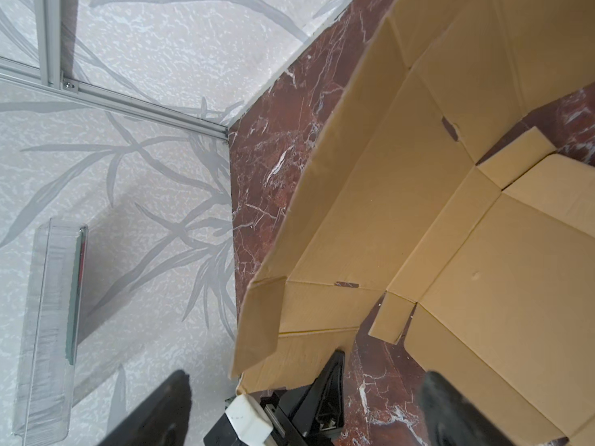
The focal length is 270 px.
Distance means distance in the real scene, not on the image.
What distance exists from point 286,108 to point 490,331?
1.672ft

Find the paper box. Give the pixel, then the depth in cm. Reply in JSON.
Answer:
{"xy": [532, 277], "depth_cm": 25.4}

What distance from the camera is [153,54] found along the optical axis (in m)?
0.583

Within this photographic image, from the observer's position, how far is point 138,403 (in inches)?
24.38

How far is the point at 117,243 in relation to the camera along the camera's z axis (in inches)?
25.53

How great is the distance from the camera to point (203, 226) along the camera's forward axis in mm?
784

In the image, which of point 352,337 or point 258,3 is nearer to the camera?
point 352,337

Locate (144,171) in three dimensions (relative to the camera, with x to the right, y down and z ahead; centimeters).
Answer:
(-39.5, -12.3, 71.2)

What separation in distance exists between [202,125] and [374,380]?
747 mm

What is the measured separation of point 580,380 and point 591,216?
132 mm

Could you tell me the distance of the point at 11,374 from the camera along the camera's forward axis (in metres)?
0.504

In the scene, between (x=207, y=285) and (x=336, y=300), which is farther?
(x=207, y=285)

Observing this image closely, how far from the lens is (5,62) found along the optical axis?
55.5 cm

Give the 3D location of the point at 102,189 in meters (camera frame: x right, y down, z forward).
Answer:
(-0.456, -0.074, 0.648)

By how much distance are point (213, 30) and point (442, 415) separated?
2.133 ft

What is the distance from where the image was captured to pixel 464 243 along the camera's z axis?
11.76 inches

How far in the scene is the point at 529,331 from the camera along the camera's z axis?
252 millimetres

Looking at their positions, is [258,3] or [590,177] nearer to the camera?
[590,177]
